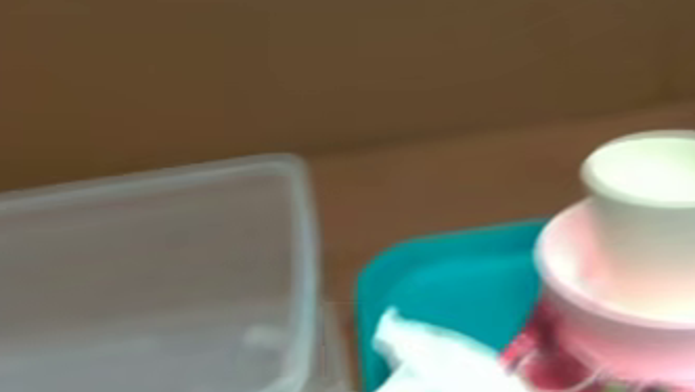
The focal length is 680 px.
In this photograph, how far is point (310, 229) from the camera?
0.30 metres

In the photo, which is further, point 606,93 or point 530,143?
point 606,93

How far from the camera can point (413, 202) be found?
51.7 centimetres

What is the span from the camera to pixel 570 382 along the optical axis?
0.982 ft

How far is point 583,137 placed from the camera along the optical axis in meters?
0.58

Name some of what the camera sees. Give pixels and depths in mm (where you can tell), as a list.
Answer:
- white cup [677, 198]: 306 mm
- clear tub [5, 367]

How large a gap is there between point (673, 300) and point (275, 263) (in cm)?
20.7

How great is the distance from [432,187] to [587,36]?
0.20 meters

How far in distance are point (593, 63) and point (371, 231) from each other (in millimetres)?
276

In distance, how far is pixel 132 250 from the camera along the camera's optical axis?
374mm

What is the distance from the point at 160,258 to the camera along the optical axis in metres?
0.38

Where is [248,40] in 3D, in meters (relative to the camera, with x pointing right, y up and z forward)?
(-0.084, 0.130, 0.580)

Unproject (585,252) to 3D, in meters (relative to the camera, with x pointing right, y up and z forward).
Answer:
(0.125, -0.030, 0.355)

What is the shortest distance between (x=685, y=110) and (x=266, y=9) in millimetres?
375

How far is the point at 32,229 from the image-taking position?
0.36m

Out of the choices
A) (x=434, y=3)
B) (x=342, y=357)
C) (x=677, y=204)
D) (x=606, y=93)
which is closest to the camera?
(x=677, y=204)

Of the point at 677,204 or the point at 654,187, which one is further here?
the point at 654,187

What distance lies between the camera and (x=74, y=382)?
1.238 feet
